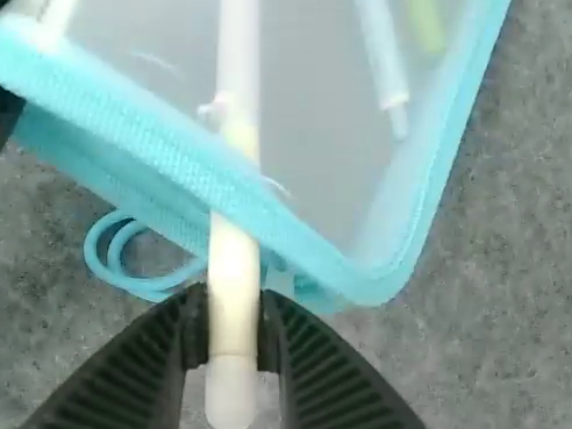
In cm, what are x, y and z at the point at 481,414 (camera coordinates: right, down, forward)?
(9.9, 10.2, 26.9)

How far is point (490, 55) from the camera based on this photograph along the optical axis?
24.3 centimetres

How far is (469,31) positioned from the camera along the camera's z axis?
0.23 meters

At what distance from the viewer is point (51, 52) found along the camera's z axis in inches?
5.25

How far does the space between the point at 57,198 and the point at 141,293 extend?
5.7 cm

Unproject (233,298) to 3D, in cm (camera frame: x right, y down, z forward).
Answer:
(-1.3, 2.1, 13.2)

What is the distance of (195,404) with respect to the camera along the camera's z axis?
25.4 centimetres

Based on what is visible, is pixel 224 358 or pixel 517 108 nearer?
pixel 224 358

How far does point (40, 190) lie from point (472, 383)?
0.23 m

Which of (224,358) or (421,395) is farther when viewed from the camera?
(421,395)

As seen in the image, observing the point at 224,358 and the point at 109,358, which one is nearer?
the point at 109,358

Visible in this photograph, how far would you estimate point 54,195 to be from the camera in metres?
0.23

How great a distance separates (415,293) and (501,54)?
118 mm

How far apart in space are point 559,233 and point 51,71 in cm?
23.5

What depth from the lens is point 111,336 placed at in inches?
9.67

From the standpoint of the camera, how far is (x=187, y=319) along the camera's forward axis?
0.385 feet

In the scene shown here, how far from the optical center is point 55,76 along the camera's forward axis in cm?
13.1

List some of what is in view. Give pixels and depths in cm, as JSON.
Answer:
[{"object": "white pen", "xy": [233, 390], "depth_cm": 12.9}, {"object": "pouch", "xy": [355, 93], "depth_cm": 23.0}]
